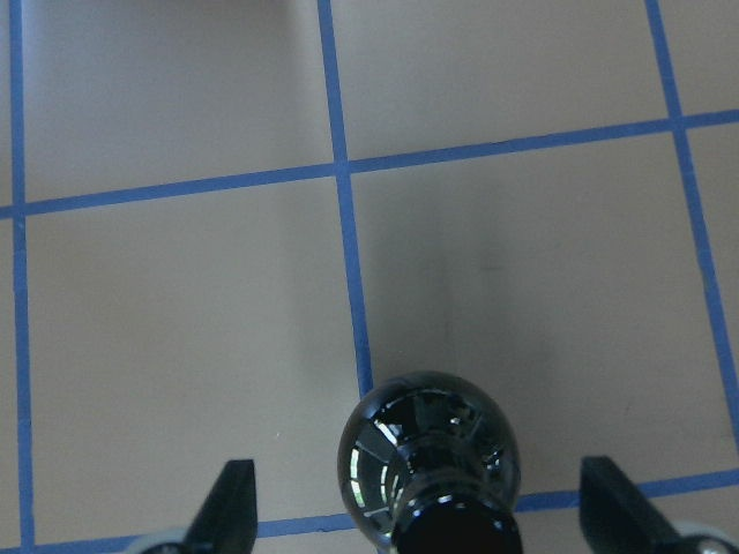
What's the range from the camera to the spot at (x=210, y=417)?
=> 37 cm
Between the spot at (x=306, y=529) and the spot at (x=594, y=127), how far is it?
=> 34 cm
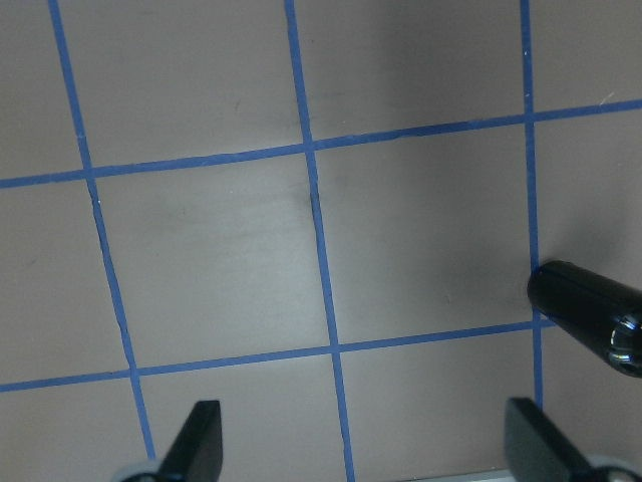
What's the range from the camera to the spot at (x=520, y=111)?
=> 50 cm
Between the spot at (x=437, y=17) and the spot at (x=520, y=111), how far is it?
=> 13 cm
